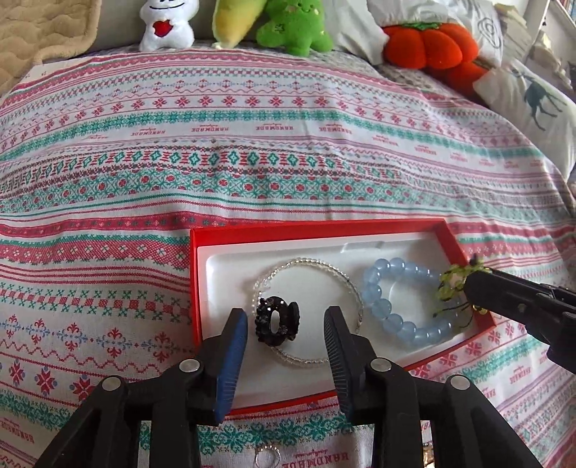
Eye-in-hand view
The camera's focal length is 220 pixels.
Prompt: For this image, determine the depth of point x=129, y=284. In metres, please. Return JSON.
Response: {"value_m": 0.141}

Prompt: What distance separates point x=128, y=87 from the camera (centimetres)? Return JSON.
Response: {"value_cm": 25.2}

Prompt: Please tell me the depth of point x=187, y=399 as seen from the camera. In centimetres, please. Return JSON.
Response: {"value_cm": 6.4}

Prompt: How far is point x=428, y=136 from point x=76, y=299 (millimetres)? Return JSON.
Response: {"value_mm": 441}

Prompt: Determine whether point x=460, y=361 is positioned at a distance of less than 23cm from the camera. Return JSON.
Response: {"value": true}

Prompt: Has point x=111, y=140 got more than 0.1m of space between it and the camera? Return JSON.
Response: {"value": true}

